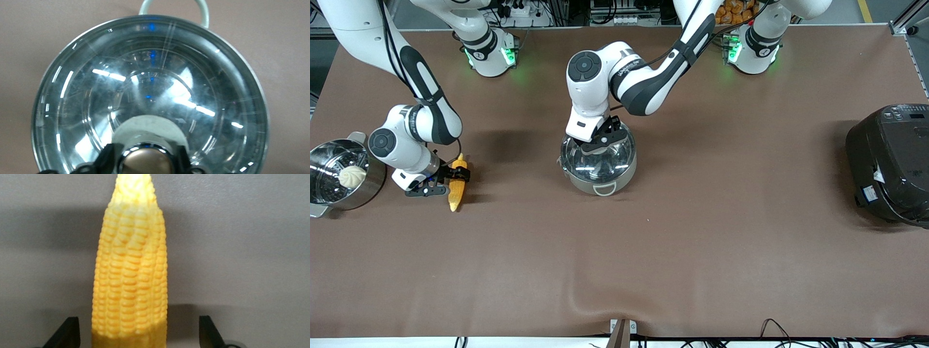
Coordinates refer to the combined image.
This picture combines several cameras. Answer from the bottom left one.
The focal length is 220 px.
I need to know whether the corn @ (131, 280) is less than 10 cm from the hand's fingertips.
yes
